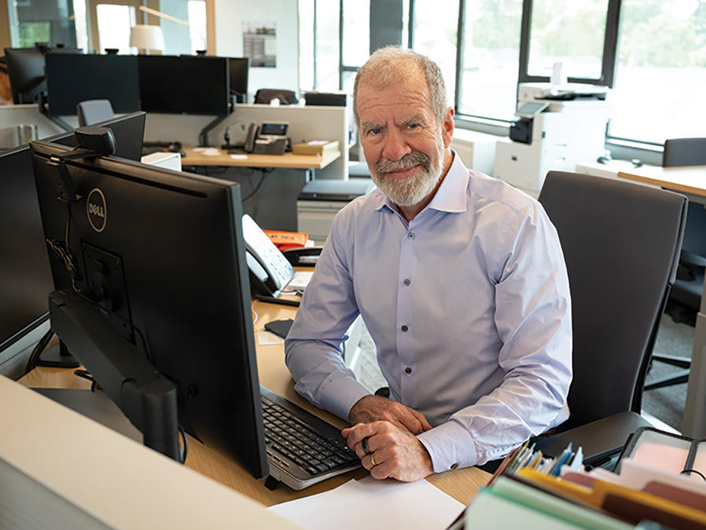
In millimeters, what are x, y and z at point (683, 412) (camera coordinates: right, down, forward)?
(1288, 575, 2690)

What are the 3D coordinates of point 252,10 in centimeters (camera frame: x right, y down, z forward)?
(-106, -267, 716)

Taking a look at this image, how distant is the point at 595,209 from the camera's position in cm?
150

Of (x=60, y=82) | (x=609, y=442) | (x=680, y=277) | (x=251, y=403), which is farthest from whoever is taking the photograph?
(x=60, y=82)

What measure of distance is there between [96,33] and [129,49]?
58 cm

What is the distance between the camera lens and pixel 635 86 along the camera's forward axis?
16.8 ft

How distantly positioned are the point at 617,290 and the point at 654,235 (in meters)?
0.13

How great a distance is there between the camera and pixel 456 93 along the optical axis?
24.6ft

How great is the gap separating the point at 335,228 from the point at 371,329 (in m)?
0.24

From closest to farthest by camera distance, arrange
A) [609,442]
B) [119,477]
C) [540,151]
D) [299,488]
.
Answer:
1. [119,477]
2. [299,488]
3. [609,442]
4. [540,151]

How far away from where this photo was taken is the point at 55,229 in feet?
3.29

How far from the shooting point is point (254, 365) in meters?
0.76

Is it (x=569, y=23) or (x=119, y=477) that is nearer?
(x=119, y=477)

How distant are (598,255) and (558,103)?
363cm

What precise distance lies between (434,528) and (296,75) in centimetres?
707

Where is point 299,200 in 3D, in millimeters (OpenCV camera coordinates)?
(-303, -362, 3847)

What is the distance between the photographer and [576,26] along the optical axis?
5.64 m

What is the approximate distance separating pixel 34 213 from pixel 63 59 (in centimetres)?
323

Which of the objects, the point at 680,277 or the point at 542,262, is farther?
the point at 680,277

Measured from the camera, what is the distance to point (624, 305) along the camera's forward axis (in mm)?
1419

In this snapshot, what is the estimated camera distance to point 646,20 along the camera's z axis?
4.94m

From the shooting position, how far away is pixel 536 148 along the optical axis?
495cm

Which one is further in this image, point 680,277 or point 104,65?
point 104,65
